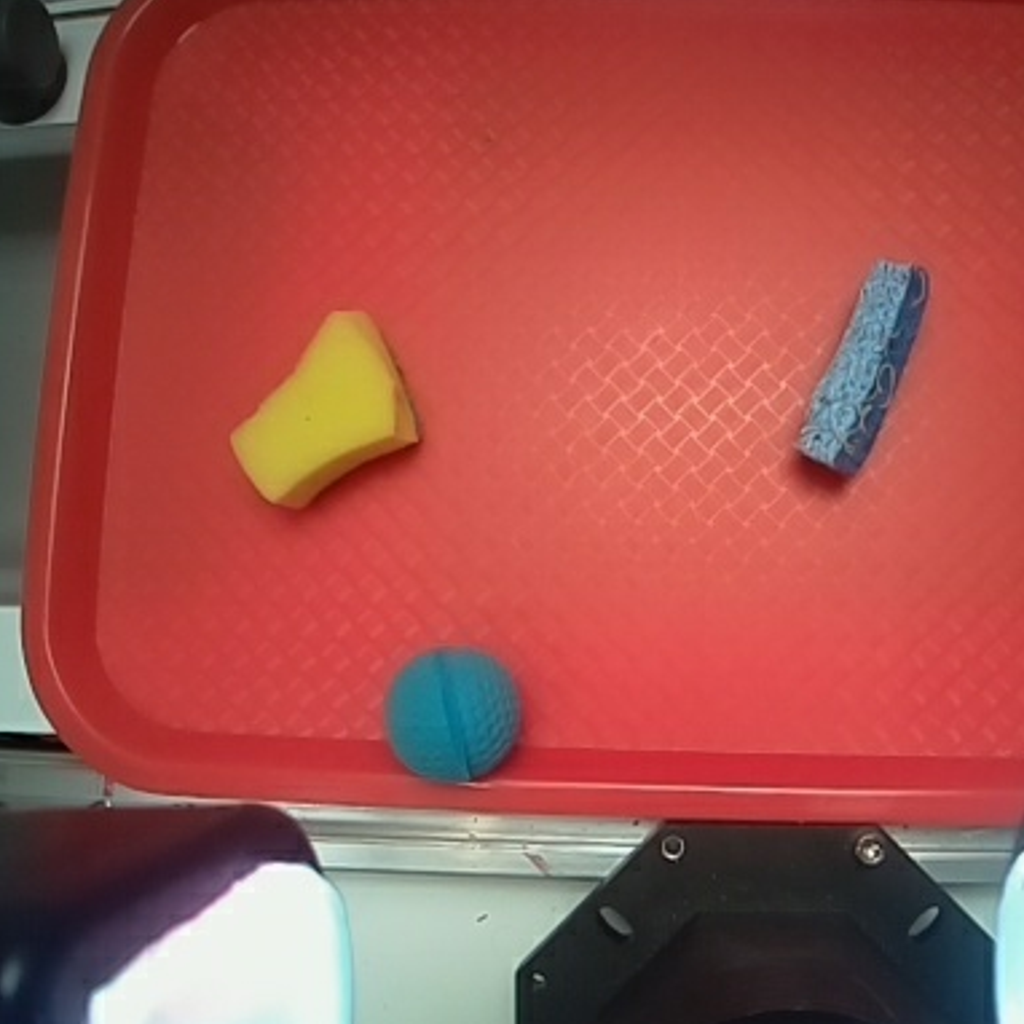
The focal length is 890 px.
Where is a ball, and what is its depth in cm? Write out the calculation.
Location: (457, 714)
Edge pixels: (387, 717), (521, 717)
Apparent size = 521 − 387 = 134 px
Physical size ≈ 3.9 cm
Depth = focal length × physical size / apparent size = 890 × 3.9 / 134 = 25.9 cm
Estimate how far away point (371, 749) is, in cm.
28.8
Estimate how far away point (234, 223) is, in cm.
31.2
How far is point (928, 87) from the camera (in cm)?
30.8
